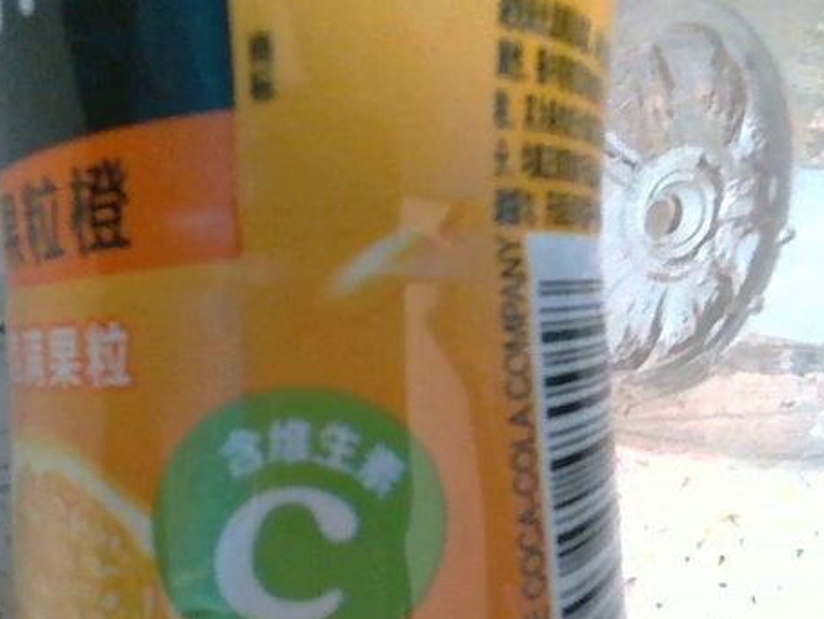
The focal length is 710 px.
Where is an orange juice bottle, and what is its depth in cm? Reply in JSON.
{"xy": [321, 583], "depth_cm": 5.0}
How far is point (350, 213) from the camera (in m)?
0.05
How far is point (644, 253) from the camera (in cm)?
11.9
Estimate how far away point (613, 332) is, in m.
0.12
